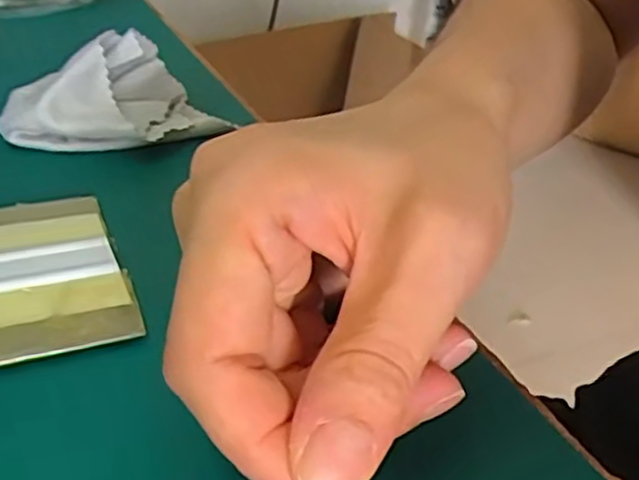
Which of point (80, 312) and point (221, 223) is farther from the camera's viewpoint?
point (80, 312)

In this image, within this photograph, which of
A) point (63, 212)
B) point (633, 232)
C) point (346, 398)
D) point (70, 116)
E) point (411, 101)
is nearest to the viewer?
point (346, 398)

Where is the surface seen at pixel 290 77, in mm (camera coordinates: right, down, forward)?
(-53, -287, 1294)

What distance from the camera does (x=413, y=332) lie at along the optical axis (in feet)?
0.470

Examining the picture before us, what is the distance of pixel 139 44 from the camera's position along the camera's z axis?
29.9 centimetres

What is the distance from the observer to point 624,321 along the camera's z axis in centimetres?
179.4

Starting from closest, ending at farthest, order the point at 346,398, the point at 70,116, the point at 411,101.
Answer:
1. the point at 346,398
2. the point at 411,101
3. the point at 70,116

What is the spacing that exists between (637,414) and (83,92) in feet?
0.923

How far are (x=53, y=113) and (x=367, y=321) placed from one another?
17.8cm

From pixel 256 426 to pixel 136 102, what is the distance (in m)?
0.200

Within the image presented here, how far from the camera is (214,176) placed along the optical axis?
0.475 feet

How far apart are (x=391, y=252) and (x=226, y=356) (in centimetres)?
4.0

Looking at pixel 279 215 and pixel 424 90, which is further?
pixel 424 90

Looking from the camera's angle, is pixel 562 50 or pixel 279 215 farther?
pixel 562 50

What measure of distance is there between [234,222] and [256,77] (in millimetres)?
1123

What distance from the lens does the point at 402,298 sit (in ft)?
0.469

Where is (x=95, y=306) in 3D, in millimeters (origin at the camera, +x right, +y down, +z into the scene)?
(-63, 19, 199)

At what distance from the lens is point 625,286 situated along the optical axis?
1794mm

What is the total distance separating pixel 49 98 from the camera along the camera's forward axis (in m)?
0.268

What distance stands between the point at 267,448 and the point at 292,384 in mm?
19

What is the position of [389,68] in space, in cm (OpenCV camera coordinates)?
(13.4, -32.9, 141.7)

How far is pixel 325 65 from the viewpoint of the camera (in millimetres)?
1310

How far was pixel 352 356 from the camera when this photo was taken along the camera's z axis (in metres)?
0.141
